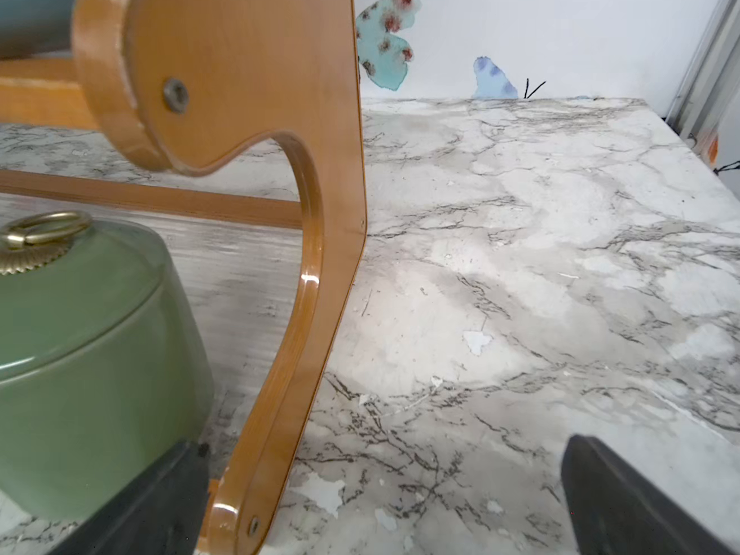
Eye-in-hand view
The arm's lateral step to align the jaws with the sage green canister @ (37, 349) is 9.4 centimeters left.
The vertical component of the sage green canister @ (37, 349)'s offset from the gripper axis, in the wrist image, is 2.2 centimeters up.
